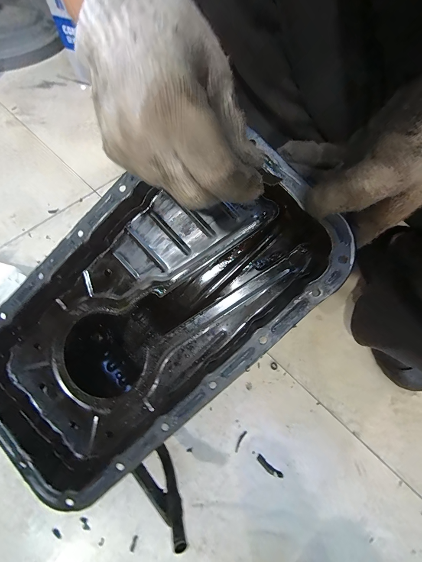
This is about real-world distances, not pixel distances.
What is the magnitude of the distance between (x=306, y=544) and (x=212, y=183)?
1.417 ft

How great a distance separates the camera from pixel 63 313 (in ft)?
0.962

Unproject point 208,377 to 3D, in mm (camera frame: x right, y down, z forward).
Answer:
(-2, 86, 233)

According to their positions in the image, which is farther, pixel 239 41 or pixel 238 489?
pixel 238 489

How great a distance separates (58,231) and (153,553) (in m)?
0.520

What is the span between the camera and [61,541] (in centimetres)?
31.6

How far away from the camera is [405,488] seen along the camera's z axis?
0.353 m

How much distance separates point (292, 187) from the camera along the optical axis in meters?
0.224

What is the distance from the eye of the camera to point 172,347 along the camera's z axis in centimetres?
27.6

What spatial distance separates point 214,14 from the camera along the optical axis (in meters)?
0.284

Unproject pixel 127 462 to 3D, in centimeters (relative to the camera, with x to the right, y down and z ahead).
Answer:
(-7.7, 16.9, 24.4)

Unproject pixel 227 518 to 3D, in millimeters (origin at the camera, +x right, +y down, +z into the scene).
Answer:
(21, 300, 331)

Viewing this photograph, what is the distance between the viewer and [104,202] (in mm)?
251

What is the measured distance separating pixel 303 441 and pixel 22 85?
3.533ft

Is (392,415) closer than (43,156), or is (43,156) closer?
(392,415)

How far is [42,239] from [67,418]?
1.164 ft

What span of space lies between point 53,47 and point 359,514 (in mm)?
1284

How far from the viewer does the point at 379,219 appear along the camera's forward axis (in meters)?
0.200

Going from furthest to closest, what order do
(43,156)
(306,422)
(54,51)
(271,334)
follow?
1. (54,51)
2. (43,156)
3. (306,422)
4. (271,334)

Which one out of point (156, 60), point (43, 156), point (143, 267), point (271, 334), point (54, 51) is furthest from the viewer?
point (54, 51)

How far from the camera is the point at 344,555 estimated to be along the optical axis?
0.322m

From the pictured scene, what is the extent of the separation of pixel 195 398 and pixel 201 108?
219 mm

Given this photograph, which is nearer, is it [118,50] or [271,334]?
[118,50]
